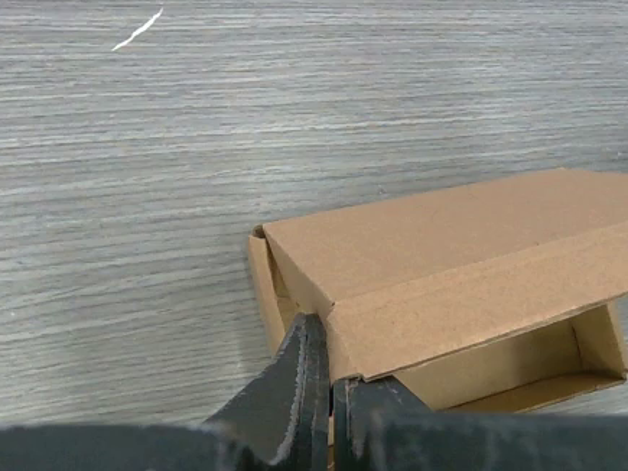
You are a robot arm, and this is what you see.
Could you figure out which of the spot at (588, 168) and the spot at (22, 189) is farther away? The spot at (588, 168) lies farther out.
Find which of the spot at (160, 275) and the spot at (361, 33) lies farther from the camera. The spot at (361, 33) is farther.
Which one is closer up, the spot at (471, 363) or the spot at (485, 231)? the spot at (485, 231)
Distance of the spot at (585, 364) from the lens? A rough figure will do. 23 cm.
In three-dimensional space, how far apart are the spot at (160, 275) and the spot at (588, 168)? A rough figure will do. My estimate is 19 cm.
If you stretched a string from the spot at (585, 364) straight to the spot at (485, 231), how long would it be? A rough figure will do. Around 11 cm, point to point.
